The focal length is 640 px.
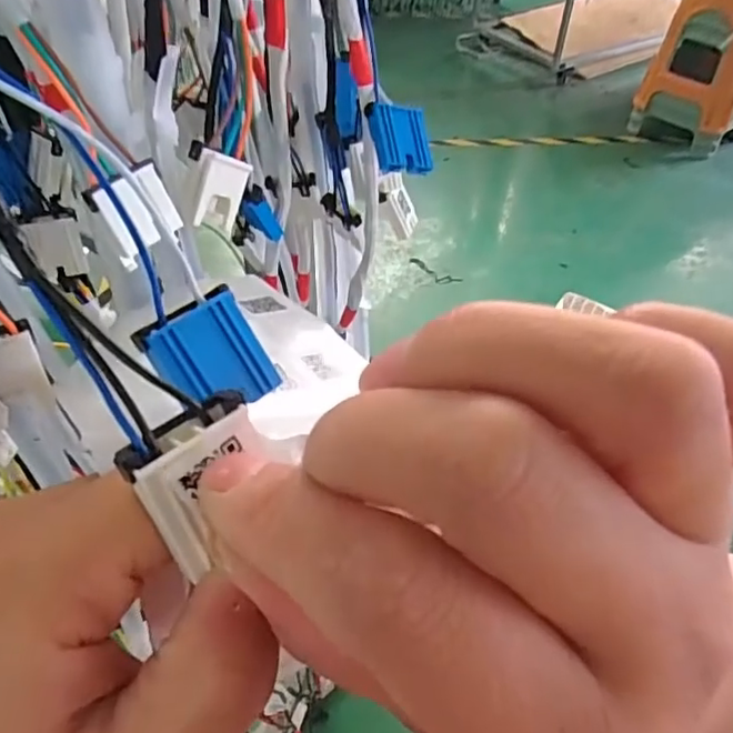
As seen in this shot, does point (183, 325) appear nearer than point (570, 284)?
Yes

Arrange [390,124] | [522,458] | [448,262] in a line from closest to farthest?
1. [522,458]
2. [390,124]
3. [448,262]

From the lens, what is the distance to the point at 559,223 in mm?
2093

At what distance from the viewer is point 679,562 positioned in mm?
87

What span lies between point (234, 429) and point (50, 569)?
0.04 metres

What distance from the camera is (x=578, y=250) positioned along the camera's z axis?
6.308 feet

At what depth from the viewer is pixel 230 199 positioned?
0.751 feet

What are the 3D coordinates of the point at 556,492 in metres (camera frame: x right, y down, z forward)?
(0.023, 0.015, 0.076)

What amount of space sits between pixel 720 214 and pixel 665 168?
253 mm

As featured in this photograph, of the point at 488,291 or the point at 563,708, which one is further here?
the point at 488,291

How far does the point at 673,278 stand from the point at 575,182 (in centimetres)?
46.3

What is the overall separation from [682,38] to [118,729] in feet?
8.75

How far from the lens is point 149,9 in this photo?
0.605 feet

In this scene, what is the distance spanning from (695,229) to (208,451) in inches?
92.85

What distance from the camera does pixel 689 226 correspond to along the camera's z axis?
2134 mm

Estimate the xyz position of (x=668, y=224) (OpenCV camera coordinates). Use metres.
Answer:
(1.004, -0.471, 2.129)

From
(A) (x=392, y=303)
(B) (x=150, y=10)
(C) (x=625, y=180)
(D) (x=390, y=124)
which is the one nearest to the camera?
(B) (x=150, y=10)

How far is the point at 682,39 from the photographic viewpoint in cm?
221.7

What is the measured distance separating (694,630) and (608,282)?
186.6cm

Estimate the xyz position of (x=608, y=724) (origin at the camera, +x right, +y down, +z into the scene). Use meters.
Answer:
(0.032, 0.047, 0.084)

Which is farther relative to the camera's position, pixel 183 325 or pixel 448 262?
pixel 448 262

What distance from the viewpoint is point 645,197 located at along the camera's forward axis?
6.886 feet

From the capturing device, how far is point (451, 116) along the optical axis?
8.883 feet
